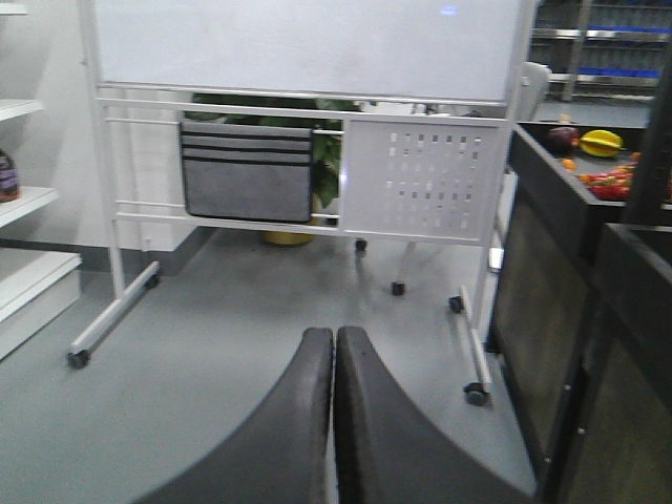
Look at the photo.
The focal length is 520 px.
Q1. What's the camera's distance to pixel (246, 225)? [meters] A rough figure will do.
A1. 1.64 meters

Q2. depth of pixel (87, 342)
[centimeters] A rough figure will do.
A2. 164 centimeters

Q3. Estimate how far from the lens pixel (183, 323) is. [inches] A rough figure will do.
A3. 73 inches

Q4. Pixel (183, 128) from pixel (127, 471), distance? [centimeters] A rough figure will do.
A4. 93 centimeters

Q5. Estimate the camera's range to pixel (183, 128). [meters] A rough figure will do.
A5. 1.55 meters

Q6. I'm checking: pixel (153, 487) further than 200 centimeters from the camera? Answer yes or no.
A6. No

